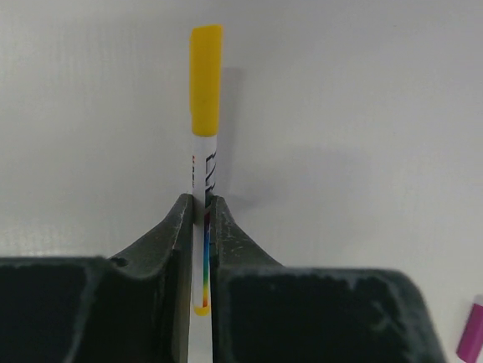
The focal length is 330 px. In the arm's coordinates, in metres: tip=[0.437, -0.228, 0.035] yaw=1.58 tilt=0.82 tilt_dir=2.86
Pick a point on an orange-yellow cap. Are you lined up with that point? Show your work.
Orange-yellow cap: at (205, 78)
Spot straight below the gripper: (208, 196)
Offset right in the image ≈ -0.011 m
Offset up in the image ≈ 0.054 m
Image right, in the arm's axes = (cos(yaw), sin(yaw)) = (cos(1.58), sin(1.58)) = (-0.009, 1.000)
Image up, in the arm's axes = (-sin(yaw), cos(yaw)) = (-1.000, -0.009)
Move = offset right · image right + offset up · image up = -0.011 · (-0.009, 1.000) + 0.054 · (-1.000, -0.009) = (-0.054, -0.011) m
New position = tip + move = (0.437, -0.228) + (-0.054, -0.011) = (0.383, -0.239) m
Distance to move = √((-0.054)² + (-0.011)²) = 0.055 m
Lined up (within 0.02 m)? 0.055 ≥ 0.02, so no
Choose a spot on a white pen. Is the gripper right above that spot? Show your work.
White pen: at (205, 171)
Spot straight below the gripper: (208, 196)
Offset right in the image ≈ -0.009 m
Offset up in the image ≈ 0.017 m
Image right, in the arm's axes = (cos(yaw), sin(yaw)) = (cos(1.58), sin(1.58)) = (-0.009, 1.000)
Image up, in the arm's axes = (-sin(yaw), cos(yaw)) = (-1.000, -0.009)
Move = offset right · image right + offset up · image up = -0.009 · (-0.009, 1.000) + 0.017 · (-1.000, -0.009) = (-0.017, -0.009) m
New position = tip + move = (0.437, -0.228) + (-0.017, -0.009) = (0.420, -0.237) m
Distance to move = √((-0.017)² + (-0.009)²) = 0.019 m
Lined up (within 0.02 m)? 0.019 < 0.02, so yes
